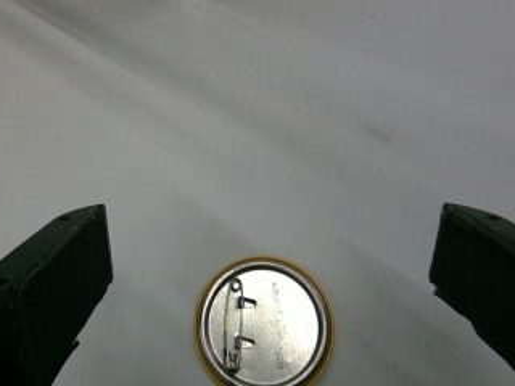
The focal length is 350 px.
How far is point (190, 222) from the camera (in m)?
0.13
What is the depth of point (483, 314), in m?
0.07
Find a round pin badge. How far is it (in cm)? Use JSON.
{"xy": [264, 320], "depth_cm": 11.2}
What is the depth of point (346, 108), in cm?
15.1
